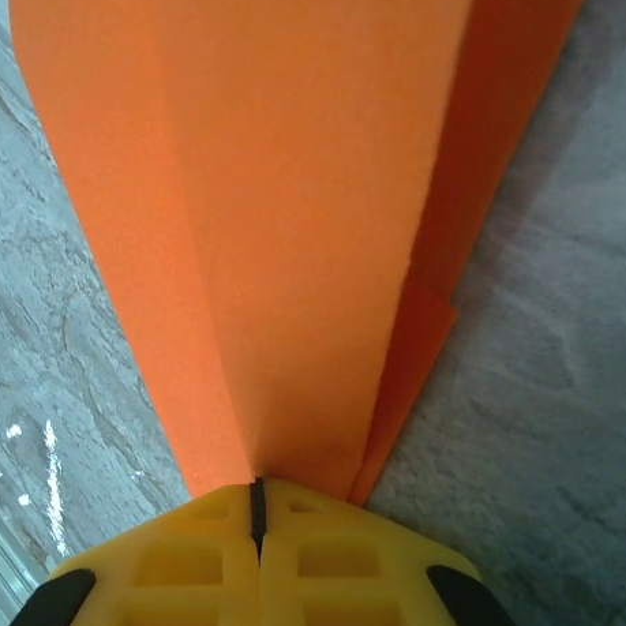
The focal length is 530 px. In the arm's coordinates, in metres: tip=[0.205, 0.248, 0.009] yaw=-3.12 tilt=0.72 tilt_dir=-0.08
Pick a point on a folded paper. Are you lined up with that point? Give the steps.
Folded paper: at (295, 184)
Spot straight below the gripper: (269, 502)
Gap right in the image ≈ 0.007 m
Gap up in the image ≈ 0.057 m
Image right, in the arm's axes = (cos(yaw), sin(yaw)) = (cos(-3.12), sin(-3.12)) = (-1.000, -0.022)
Image up, in the arm's axes = (-sin(yaw), cos(yaw)) = (0.022, -1.000)
Move = gap right × image right + gap up × image up = 0.007 × (-1.000, -0.022) + 0.057 × (0.022, -1.000) = (-0.006, -0.057) m
Goal = tip + move = (0.205, 0.248) + (-0.006, -0.057) = (0.199, 0.191) m
Distance to move = √((-0.006)² + (-0.057)²) = 0.057 m
Lined up (within 0.02 m)? 0.057 ≥ 0.02, so no
